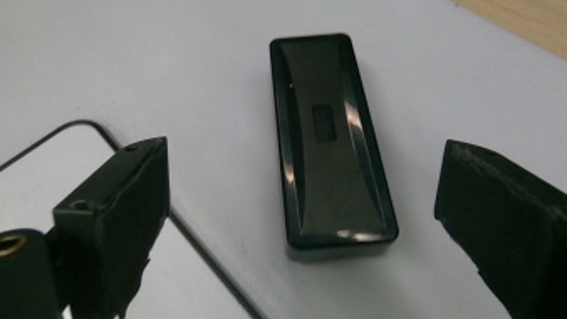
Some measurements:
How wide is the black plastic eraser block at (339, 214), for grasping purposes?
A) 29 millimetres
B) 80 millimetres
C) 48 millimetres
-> C
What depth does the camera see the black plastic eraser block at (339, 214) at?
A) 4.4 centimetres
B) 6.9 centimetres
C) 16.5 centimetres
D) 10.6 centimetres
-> C
